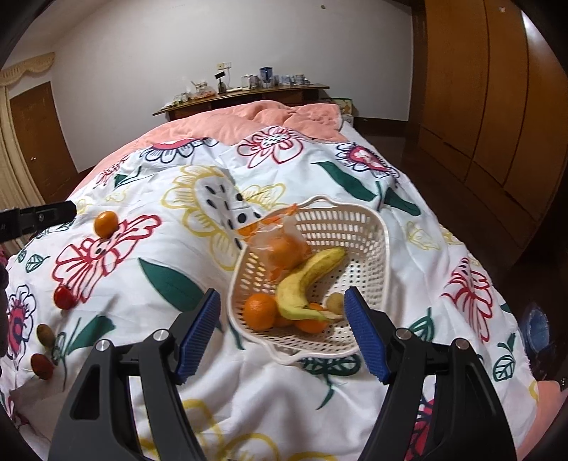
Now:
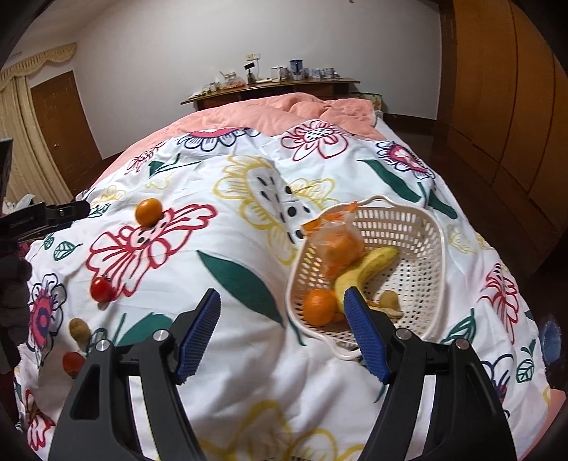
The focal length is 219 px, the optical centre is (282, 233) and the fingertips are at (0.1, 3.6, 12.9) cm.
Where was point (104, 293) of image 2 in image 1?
[65, 300]
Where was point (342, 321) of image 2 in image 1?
[289, 325]
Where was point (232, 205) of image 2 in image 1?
[176, 214]
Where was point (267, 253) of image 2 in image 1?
[207, 259]
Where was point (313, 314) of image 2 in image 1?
[252, 319]
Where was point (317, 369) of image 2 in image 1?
[251, 373]
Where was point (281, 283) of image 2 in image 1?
[222, 288]
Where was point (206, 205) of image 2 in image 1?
[153, 216]
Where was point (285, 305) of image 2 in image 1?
[226, 310]
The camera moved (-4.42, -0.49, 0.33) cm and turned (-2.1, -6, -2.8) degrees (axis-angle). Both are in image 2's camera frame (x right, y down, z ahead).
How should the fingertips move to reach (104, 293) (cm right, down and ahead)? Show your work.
Match in image 1: (65, 300)
Lens distortion: too large to triangulate
Depth by eye ≈ 17.0 cm
Right of the camera ≈ -19.1 cm
Down from the camera ≈ 6.4 cm
From the fingertips = (right, down, depth) - fingertips = (-19.1, 6.4, 17.0) - (0.1, 3.6, 12.9) = (-19.2, 2.8, 4.1) cm
Between the fingers? no
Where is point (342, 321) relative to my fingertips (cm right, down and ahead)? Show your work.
Match in image 1: (289, 325)
Lens distortion: too large to triangulate
Depth by eye ≈ 25.1 cm
Right of the camera ≈ 7.5 cm
Down from the camera ≈ 10.9 cm
From the fingertips = (right, down, depth) - fingertips = (7.5, 10.9, 25.1) - (0.1, 3.6, 12.9) = (7.4, 7.3, 12.2) cm
Between the fingers? no
